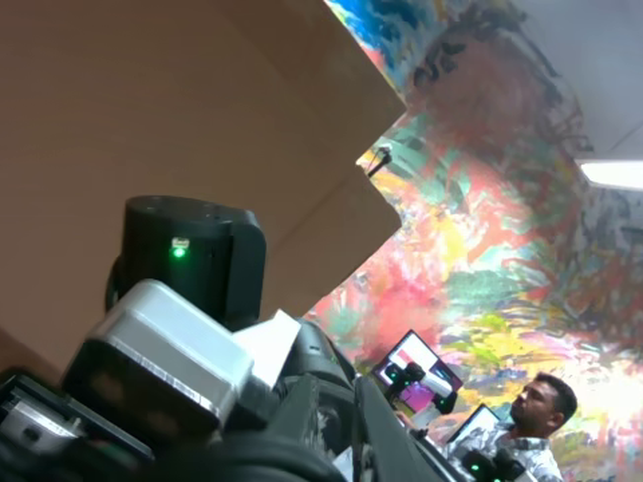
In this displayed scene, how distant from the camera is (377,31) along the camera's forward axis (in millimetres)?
2190

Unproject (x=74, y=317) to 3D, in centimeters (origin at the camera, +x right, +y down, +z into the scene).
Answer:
(-43.6, 13.6, 78.1)

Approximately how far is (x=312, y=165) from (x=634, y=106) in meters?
2.312

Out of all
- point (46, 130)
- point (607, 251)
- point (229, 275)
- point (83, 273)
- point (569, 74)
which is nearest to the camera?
point (229, 275)

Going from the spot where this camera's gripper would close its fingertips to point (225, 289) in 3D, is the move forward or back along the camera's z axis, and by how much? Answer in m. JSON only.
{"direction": "forward", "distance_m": 0.122}

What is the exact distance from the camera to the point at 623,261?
105.34 inches

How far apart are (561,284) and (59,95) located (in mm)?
2780

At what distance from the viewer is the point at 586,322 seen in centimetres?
272.3

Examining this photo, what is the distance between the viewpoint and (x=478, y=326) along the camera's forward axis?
2616 millimetres

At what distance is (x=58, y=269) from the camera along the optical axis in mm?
760

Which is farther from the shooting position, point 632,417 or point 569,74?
point 632,417

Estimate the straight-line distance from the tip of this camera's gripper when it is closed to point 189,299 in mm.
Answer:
128

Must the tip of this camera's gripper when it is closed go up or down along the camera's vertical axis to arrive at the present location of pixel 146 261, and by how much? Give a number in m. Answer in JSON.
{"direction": "up", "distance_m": 0.025}

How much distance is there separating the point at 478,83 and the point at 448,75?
0.602 feet

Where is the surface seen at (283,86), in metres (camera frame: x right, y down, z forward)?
(-0.065, -0.268, 0.754)

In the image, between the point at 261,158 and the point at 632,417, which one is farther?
the point at 632,417

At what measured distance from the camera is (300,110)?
0.766 metres

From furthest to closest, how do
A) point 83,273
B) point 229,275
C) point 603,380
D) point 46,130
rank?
point 603,380
point 83,273
point 46,130
point 229,275

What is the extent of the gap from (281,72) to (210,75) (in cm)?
11.9

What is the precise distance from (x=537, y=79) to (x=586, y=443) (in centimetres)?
247.0

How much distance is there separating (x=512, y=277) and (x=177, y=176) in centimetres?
233.0

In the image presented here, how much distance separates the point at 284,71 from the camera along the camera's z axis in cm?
74.9

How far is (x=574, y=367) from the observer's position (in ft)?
9.102

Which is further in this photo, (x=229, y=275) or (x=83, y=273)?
(x=83, y=273)

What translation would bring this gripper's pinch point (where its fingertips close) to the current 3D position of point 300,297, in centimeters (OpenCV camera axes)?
(-4.3, 7.6, 74.4)

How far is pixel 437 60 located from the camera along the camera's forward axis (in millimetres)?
2263

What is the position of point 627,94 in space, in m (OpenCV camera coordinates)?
(1.640, -0.787, 2.231)
